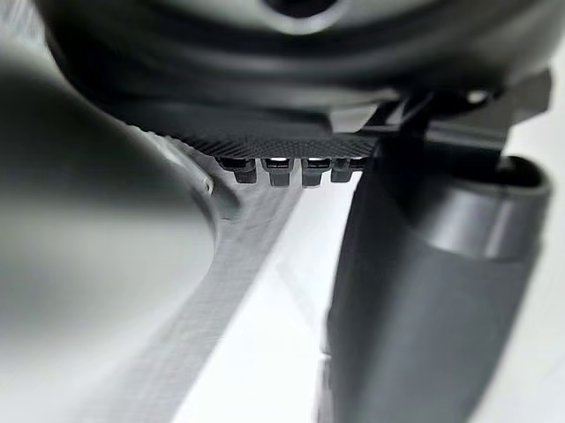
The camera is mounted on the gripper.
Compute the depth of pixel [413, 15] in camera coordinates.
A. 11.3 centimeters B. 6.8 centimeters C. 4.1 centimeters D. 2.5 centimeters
C.
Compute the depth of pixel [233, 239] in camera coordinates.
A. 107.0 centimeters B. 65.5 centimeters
B.
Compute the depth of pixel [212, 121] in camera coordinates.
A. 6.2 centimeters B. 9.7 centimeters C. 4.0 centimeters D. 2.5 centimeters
A.
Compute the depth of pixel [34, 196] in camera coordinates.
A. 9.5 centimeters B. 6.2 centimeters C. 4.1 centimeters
A.
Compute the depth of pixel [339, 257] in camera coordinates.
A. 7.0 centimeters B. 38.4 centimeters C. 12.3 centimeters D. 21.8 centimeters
A.
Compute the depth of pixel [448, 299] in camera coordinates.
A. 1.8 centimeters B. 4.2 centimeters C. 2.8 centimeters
B.
